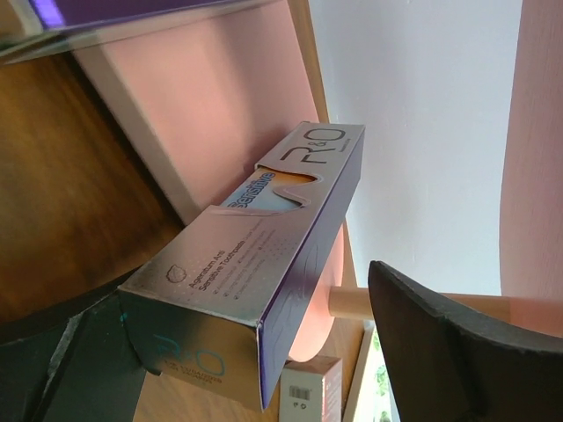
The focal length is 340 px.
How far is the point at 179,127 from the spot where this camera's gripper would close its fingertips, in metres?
0.073

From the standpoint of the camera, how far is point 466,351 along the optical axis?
72 mm

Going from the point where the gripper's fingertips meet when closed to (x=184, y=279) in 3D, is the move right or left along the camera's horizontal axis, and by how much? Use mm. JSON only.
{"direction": "left", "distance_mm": 24}

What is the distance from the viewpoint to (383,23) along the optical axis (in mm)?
394

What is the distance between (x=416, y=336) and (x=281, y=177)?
103mm

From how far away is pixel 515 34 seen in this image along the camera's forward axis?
0.363m

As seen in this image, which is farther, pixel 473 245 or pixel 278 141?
pixel 473 245

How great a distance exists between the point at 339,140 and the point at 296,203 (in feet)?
0.269

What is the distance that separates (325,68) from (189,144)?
0.334m

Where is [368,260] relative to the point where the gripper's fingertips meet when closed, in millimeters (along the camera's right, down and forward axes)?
(144, 54, 428)

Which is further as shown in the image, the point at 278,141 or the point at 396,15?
the point at 396,15

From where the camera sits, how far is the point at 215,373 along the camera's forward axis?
0.345ft

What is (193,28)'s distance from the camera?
159 mm

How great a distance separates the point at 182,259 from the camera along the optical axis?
117 mm

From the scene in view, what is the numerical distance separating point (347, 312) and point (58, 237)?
260 mm

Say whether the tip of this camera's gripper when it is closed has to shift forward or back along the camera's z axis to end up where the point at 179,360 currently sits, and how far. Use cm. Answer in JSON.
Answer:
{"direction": "back", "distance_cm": 4.0}

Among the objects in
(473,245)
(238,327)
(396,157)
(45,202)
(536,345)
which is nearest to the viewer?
(536,345)

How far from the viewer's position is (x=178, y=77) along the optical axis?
15.0 cm

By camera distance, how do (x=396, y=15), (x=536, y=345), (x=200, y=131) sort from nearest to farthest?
(x=536, y=345) < (x=200, y=131) < (x=396, y=15)

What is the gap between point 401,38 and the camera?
1.299ft

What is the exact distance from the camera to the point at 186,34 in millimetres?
154

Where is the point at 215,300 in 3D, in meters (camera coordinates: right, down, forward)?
(-0.021, 0.025, 0.099)

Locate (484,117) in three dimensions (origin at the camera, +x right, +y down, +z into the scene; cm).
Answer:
(24.0, -11.8, 41.3)

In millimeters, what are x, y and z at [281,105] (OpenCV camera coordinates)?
(-4, -76, 241)

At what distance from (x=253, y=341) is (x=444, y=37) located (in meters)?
0.418

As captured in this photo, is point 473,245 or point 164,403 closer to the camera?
point 164,403

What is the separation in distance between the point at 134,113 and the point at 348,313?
26.5 cm
